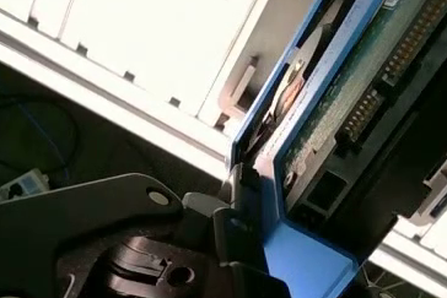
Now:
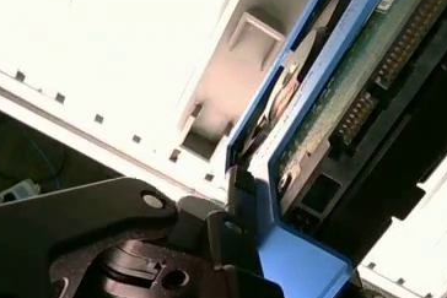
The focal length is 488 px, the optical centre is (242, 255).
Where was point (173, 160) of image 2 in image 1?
[219, 127]
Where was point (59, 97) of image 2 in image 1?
[81, 49]
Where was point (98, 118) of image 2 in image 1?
[128, 76]
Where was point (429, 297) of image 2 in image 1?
out of view
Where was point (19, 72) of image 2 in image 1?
[31, 17]
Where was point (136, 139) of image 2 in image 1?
[175, 102]
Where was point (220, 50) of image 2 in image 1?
out of view
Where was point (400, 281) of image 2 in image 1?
out of view
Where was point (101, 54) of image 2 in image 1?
out of view
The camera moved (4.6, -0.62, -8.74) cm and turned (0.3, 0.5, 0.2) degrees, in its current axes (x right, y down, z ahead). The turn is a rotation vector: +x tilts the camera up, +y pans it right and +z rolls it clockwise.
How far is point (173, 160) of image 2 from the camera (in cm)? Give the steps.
Match in image 1: (219, 127)
Lens distortion: small
With the camera's turn undone = (219, 127) rotated by (-0.3, -0.5, -0.2) degrees = (214, 130)
Disparity in x = 214 − 173 = 41 px
Pixels from centre = 214 − 242 = -28 px
Depth = (focal length × move right − pixels from centre × move ahead) / disparity = (488 × 4.6 − (-28) × (-8.74)) / 41 = (2244.8 − 244.72) / 41 = 2000.08 / 41 = 48.8 cm
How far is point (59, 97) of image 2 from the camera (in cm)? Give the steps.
Match in image 1: (81, 49)
Lens distortion: small
With the camera's turn undone = (81, 49) rotated by (-0.3, -0.5, -0.2) degrees = (76, 52)
Disparity in y = 52 − 97 = -45 px
Pixels from centre = 52 − 255 = -203 px
Depth = (focal length × move down − pixels from centre × move ahead) / disparity = (488 × (-0.62) − (-203) × (-8.74)) / (-45) = (-302.56 − 1774.22) / (-45) = -2076.78 / (-45) = 46.2 cm
